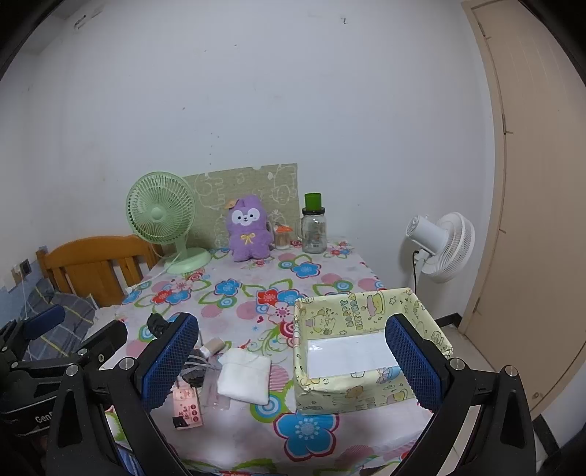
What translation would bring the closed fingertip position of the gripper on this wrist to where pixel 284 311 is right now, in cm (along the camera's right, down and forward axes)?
(-1.5, 9.1, 33.9)

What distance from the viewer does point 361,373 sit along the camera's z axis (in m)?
0.205

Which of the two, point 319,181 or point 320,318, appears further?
point 319,181

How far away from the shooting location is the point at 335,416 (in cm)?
24.0

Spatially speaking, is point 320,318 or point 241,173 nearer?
point 320,318

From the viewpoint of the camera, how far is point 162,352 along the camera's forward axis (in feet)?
0.239

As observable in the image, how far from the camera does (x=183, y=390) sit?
0.900 feet

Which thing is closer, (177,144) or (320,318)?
(320,318)

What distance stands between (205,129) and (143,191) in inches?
12.46

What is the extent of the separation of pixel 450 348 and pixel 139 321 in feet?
1.991

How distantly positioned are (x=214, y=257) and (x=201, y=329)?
1.201 feet

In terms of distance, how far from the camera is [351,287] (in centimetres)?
53.1

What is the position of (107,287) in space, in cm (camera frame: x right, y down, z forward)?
(-87.5, 17.5, 80.3)

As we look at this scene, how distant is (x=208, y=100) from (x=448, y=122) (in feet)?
3.259

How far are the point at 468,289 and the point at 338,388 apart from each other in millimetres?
1369

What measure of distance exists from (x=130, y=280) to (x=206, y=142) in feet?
2.190

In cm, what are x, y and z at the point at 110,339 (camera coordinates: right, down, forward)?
(-11.8, 5.8, 10.3)

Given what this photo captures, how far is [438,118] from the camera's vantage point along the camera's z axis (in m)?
0.693

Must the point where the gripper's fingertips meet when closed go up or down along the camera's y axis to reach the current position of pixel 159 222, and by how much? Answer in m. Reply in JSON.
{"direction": "up", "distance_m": 0.115}

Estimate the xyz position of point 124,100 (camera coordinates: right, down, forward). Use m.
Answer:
(-0.648, -0.587, 0.544)

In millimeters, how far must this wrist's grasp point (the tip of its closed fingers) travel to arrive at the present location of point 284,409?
226

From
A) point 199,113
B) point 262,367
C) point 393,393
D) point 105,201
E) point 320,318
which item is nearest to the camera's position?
point 393,393

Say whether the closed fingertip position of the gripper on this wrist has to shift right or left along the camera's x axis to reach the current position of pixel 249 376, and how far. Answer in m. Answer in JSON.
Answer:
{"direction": "left", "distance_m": 0.062}

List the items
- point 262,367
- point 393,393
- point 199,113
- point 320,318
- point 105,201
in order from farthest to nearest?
point 105,201
point 199,113
point 320,318
point 262,367
point 393,393

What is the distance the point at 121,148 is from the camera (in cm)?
62.5

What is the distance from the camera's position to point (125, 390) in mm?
48

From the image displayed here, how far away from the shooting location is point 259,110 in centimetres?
65.7
